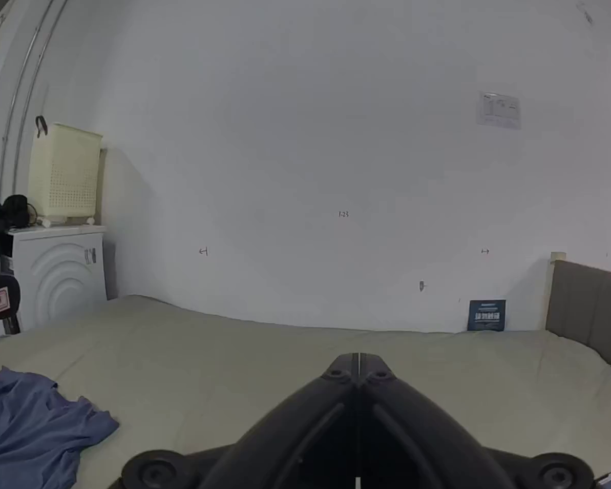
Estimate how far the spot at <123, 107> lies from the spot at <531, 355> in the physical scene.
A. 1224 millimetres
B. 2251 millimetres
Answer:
B.
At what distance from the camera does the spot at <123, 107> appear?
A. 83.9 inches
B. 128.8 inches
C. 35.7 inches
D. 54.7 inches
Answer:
D.
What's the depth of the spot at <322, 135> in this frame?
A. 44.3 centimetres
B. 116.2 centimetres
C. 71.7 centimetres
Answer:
B.
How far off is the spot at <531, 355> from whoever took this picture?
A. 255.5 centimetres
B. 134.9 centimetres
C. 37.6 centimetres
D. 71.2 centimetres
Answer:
D.
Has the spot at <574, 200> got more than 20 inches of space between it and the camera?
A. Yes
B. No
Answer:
A.
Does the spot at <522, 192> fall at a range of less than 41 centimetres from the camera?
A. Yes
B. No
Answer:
B.
